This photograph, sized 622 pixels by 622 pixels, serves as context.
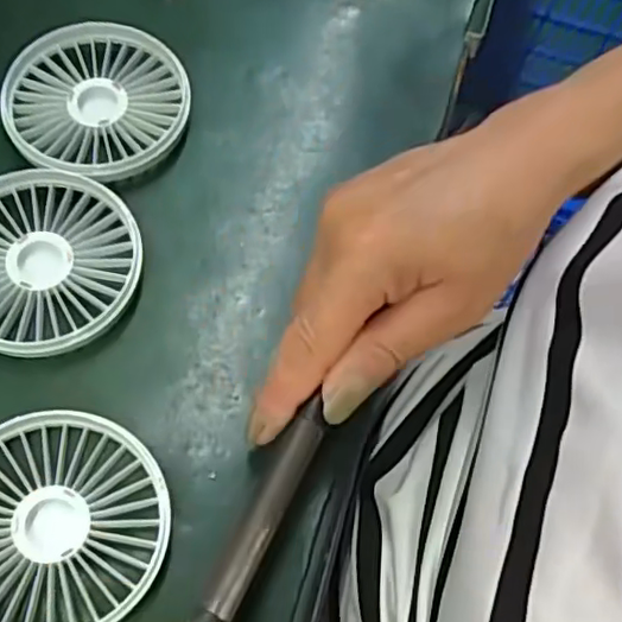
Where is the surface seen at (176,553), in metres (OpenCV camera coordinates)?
(-0.052, 0.093, 0.262)

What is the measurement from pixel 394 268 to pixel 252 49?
0.191m

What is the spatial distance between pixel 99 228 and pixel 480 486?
196 millimetres

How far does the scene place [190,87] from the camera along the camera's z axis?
0.354m

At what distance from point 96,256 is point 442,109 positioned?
192 mm

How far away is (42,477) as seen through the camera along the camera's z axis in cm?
27.1

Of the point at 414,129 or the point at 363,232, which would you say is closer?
the point at 363,232

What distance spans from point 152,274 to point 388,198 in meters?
0.115

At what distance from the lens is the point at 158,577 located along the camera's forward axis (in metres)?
0.256

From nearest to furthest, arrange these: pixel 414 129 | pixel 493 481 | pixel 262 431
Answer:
pixel 493 481 < pixel 262 431 < pixel 414 129

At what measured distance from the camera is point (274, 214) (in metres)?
0.340

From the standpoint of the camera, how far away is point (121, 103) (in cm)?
34.7

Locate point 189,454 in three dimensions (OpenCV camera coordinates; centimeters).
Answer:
(-5.0, 5.8, 28.2)

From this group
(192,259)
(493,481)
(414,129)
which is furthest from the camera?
(414,129)

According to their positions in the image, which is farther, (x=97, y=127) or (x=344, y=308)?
(x=97, y=127)

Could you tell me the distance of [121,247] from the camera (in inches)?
12.34

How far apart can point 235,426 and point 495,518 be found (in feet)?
0.372

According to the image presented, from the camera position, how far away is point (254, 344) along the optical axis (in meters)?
0.309

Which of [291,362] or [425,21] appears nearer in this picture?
[291,362]

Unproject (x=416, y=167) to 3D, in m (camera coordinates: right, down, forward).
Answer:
(0.038, -0.052, 0.270)

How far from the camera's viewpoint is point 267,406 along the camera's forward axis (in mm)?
264

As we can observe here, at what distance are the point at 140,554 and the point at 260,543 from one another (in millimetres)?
54

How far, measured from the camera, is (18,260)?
305mm
